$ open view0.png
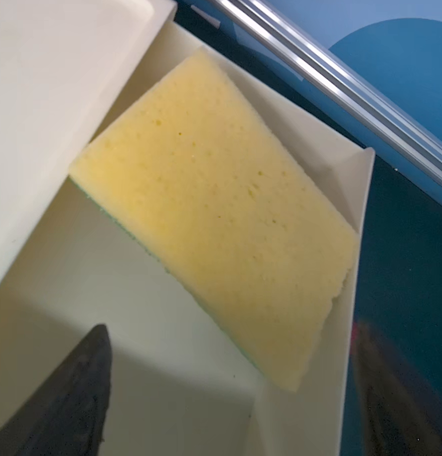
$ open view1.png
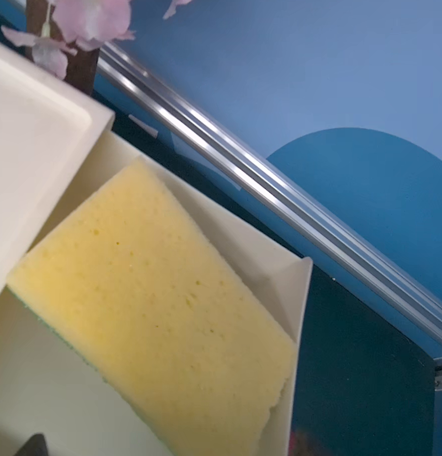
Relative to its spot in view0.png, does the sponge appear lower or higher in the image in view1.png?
lower
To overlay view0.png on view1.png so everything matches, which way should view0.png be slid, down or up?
down
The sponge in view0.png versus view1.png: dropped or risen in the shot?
risen
